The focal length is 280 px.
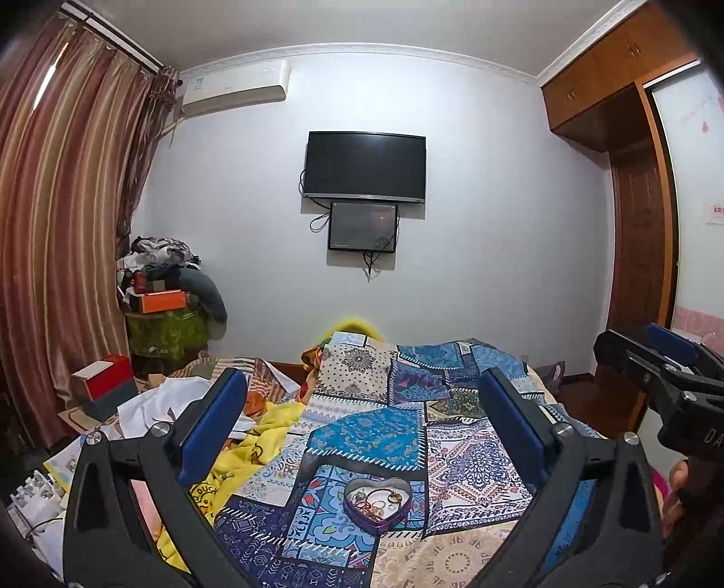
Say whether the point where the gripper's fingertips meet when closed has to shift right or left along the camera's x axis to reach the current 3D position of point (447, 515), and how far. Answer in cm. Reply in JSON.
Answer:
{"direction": "right", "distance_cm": 11.1}

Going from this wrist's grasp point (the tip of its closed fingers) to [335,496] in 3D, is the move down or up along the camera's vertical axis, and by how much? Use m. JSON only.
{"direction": "down", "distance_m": 0.283}

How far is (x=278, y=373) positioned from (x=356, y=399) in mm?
496

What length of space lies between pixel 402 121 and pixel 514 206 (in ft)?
3.085

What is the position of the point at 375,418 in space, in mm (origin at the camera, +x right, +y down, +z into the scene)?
(29, 288, 588)

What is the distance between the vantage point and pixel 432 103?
1541 mm

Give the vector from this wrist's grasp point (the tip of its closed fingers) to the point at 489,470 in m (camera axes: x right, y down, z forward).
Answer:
(0.206, 0.255, 0.218)

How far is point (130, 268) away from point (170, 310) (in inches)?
18.78

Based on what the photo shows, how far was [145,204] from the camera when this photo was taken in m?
1.619

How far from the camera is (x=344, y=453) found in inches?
17.44

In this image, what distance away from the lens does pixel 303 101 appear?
1546mm

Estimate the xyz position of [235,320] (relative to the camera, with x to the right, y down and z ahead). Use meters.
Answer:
(-0.855, 0.191, 1.735)

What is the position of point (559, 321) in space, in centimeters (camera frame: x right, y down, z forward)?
(150.0, 22.7, 173.0)

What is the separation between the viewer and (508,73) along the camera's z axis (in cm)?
148.0

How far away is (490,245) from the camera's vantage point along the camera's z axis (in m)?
1.664

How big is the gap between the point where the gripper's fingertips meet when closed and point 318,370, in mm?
827

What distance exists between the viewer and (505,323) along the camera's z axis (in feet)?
5.695

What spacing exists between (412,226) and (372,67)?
1227 millimetres

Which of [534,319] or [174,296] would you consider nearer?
[174,296]

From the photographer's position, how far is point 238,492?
36.3 cm

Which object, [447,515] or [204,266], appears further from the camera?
[204,266]

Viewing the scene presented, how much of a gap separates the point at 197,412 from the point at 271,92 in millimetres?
2043

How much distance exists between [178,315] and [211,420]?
161.2 cm

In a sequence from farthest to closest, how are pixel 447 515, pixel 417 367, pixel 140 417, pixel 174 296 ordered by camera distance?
pixel 174 296, pixel 417 367, pixel 140 417, pixel 447 515

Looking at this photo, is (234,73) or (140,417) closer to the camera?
(140,417)

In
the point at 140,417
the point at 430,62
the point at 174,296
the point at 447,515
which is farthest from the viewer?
the point at 430,62

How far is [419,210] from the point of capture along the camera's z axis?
64.63 inches
